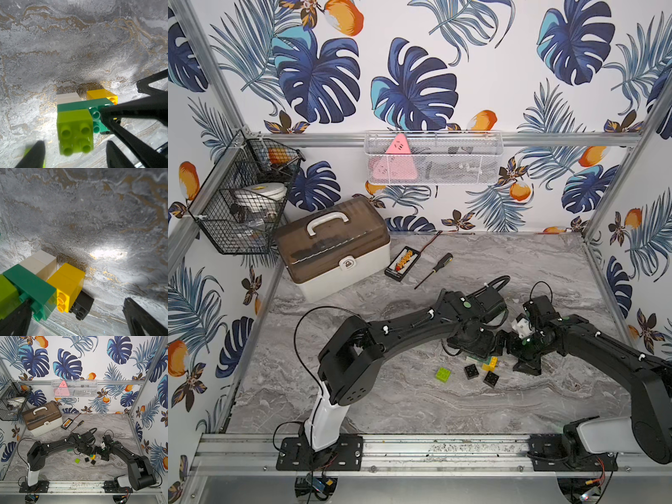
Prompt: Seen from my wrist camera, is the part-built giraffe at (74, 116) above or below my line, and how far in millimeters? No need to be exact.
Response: up by 26

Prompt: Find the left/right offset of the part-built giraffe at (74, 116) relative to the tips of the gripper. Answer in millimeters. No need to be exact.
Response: left by 1

